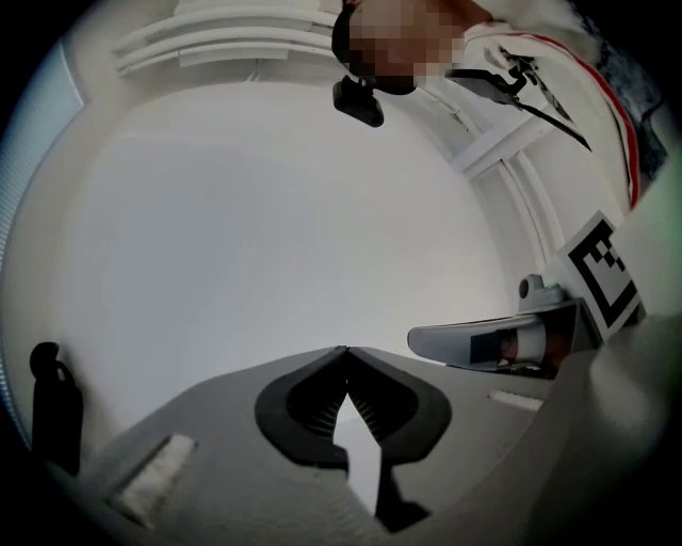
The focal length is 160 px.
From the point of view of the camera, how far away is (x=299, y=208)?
0.506 metres

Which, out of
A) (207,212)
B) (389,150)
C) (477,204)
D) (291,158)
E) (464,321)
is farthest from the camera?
(477,204)

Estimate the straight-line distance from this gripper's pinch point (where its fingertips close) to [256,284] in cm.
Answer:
39.0

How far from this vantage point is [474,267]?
2.553 feet

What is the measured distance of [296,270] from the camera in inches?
18.08

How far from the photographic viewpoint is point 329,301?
471 millimetres

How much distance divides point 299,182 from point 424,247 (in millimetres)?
571

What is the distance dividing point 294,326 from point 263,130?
2.651 feet

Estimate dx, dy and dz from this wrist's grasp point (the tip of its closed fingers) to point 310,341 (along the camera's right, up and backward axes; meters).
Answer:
(-0.096, -0.146, -0.317)

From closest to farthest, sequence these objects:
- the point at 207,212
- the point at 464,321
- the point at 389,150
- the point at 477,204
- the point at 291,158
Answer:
the point at 207,212 → the point at 291,158 → the point at 464,321 → the point at 389,150 → the point at 477,204

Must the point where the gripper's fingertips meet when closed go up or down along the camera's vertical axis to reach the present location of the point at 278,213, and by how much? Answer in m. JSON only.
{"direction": "up", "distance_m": 0.236}

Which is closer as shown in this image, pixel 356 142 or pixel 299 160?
pixel 299 160

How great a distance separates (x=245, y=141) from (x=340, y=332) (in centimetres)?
81.3

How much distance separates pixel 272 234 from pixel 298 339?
318mm

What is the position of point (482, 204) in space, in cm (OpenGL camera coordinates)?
(120.8, 57.6, -106.6)

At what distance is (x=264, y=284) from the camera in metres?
0.421

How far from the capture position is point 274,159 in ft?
1.692

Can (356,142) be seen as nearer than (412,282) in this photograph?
No

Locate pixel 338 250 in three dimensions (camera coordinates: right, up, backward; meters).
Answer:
(-0.011, 0.068, -0.517)

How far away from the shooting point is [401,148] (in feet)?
2.653

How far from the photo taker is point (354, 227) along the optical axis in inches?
21.91

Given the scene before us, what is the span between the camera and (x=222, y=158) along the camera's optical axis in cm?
44.8

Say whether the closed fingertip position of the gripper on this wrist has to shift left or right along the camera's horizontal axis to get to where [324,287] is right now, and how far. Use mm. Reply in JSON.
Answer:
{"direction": "left", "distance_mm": 60}

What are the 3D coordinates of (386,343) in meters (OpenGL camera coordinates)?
(0.148, -0.243, -0.498)

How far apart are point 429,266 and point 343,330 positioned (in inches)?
18.03

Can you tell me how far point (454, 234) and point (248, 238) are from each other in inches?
37.91

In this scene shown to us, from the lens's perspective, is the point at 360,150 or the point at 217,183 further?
the point at 360,150
